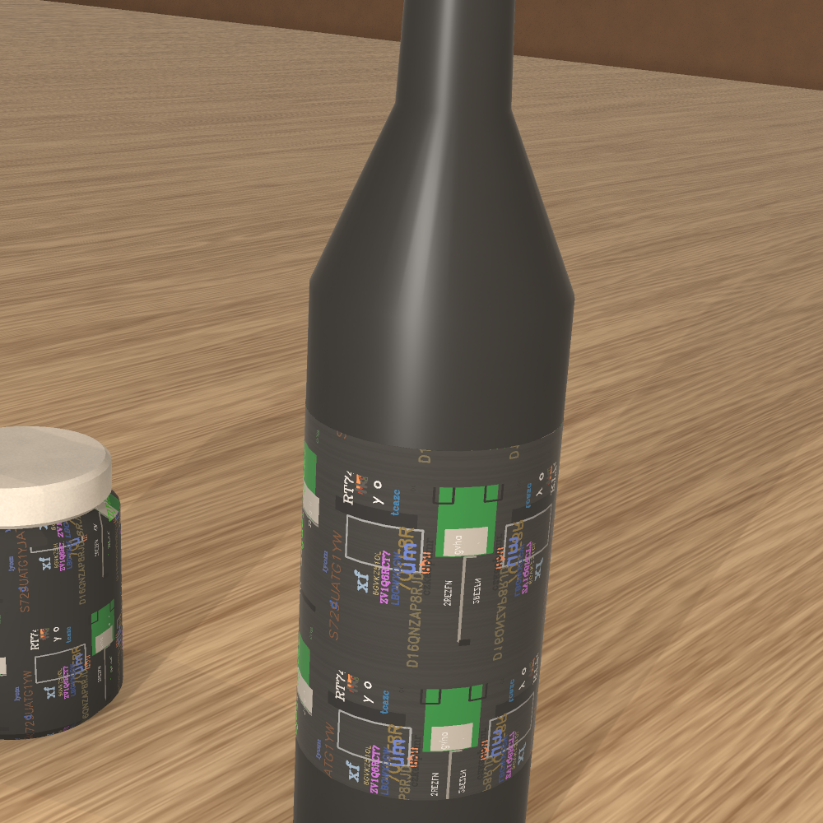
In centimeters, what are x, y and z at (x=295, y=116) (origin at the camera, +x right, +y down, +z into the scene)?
(-19.0, -48.4, 225.2)

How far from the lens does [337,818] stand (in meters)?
0.415

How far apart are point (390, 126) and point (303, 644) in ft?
0.514

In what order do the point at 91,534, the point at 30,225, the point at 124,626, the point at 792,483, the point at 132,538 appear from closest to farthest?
1. the point at 91,534
2. the point at 124,626
3. the point at 132,538
4. the point at 792,483
5. the point at 30,225

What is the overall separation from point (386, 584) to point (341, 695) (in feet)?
0.136

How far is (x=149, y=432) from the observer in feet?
2.634

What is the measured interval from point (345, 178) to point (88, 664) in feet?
4.138

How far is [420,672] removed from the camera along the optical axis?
391 mm

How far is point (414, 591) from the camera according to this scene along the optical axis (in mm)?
383

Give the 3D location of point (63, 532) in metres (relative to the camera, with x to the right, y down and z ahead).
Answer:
(-0.120, 0.042, 0.473)

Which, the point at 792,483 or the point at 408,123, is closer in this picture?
the point at 408,123

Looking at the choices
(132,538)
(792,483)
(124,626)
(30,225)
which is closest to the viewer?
(124,626)

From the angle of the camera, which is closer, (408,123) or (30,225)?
(408,123)

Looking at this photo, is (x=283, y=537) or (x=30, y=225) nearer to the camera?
(x=283, y=537)

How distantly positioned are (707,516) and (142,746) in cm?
35.0

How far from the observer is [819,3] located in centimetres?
322.0

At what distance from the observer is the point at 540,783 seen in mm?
485

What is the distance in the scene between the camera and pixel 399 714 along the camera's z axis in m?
0.396

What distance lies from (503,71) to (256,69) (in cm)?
273.8

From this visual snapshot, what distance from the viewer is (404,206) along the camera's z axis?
36.2cm

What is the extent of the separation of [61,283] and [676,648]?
70.1 cm

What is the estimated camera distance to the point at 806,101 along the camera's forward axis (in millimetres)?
2976

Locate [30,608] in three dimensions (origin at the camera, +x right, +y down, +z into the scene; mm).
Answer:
(-131, 68, 473)
